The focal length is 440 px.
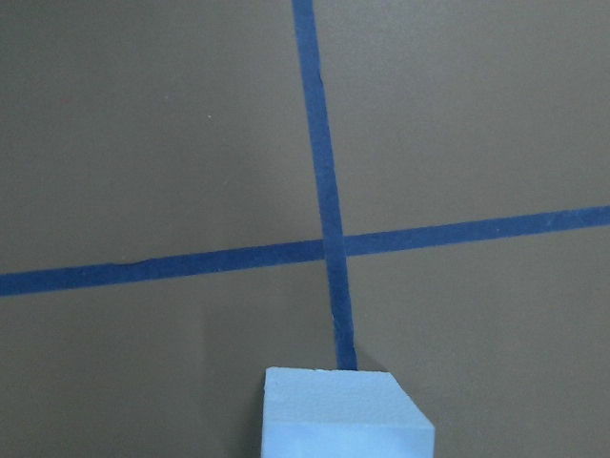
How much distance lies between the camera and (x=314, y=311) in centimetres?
21.0

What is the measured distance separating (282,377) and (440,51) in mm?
172

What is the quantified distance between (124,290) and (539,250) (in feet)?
0.662

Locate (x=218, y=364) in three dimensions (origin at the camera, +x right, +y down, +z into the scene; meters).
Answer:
(-0.040, 0.064, 0.206)

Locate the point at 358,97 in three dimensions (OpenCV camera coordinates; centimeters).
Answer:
(2.6, -6.2, 21.2)

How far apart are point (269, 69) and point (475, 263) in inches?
5.40

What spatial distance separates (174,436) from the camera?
20.4 cm

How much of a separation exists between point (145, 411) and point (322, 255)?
0.109 metres

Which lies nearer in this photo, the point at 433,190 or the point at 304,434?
the point at 304,434

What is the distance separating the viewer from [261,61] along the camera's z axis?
0.684 ft

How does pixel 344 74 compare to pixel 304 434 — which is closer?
pixel 304 434

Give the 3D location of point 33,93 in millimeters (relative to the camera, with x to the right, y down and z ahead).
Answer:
(-124, -61, 200)

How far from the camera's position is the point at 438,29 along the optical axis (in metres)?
0.216

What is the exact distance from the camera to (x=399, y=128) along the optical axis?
0.214m

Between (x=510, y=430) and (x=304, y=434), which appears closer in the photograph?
(x=304, y=434)

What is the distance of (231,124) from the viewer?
207mm

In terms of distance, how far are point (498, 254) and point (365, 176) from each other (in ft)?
0.251

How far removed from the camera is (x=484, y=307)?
216 mm

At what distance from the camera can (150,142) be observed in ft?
0.669

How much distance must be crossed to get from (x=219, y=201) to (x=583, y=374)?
0.200 m

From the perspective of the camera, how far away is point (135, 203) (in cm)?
20.3
